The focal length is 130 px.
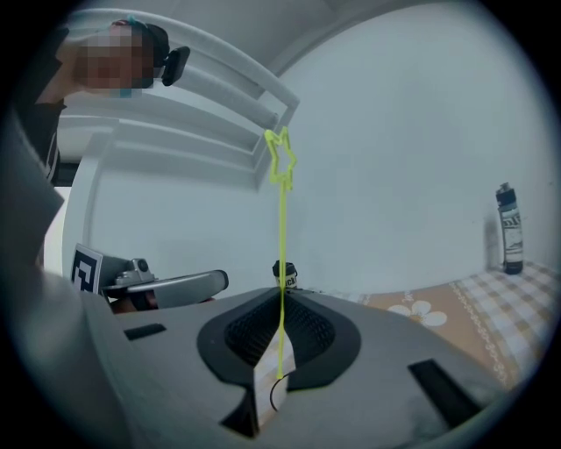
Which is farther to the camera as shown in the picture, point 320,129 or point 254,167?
point 254,167

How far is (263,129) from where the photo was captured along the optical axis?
2.999ft

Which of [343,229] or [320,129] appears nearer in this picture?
[343,229]

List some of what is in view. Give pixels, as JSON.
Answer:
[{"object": "star stick", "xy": [281, 245]}]

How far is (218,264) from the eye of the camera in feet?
2.071

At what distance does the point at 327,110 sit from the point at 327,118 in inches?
2.19

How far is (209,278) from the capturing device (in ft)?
0.414

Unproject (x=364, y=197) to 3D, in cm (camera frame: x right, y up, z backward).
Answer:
(33.4, 10.2, -47.9)

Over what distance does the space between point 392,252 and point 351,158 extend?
41.9 centimetres

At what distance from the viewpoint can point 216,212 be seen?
701mm

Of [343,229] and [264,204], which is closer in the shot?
[343,229]

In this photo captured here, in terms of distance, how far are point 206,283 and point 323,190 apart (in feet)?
1.961

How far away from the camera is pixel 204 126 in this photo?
717 millimetres

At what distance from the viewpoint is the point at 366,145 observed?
456 mm

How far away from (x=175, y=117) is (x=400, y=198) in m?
1.257

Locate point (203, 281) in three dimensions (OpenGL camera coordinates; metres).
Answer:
(-0.081, -0.062, -0.121)

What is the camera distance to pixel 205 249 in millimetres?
607

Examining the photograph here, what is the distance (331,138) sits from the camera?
1.843ft
